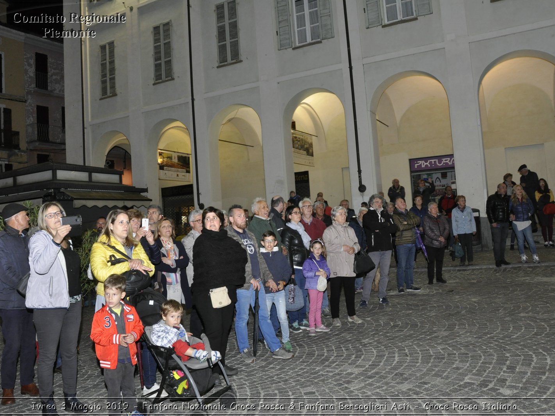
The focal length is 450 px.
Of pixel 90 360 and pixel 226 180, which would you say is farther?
pixel 226 180

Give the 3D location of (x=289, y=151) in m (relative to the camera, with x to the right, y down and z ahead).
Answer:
(0.45, -2.19, 17.49)

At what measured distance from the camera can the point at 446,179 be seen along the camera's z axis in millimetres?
20403

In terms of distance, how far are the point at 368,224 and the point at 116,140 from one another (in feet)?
58.3

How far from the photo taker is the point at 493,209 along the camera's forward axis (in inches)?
429

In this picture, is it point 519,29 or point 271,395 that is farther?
point 519,29

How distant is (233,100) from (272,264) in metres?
13.5

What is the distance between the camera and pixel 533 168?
19.2 m

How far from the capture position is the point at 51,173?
1686cm

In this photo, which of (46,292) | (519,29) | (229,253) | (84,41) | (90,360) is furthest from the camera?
(84,41)

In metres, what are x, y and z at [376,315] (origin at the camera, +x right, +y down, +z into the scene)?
(1.60, 1.74, 7.34)

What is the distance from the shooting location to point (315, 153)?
23.5 meters

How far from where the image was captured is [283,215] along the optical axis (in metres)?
8.19

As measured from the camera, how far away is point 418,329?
20.5 feet

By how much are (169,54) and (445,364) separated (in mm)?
18379

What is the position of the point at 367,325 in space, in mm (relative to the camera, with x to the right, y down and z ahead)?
(1330, 1741, 6707)

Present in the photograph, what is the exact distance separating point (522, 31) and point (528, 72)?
5.55m

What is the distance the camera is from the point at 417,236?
409 inches

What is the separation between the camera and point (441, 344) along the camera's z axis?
5.47 m

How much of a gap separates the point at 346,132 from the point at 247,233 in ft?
36.0

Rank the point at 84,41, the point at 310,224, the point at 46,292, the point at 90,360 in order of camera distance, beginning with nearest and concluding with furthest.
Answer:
the point at 46,292 < the point at 90,360 < the point at 310,224 < the point at 84,41

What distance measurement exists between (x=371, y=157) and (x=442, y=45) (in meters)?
4.25

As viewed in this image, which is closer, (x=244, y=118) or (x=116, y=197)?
(x=116, y=197)
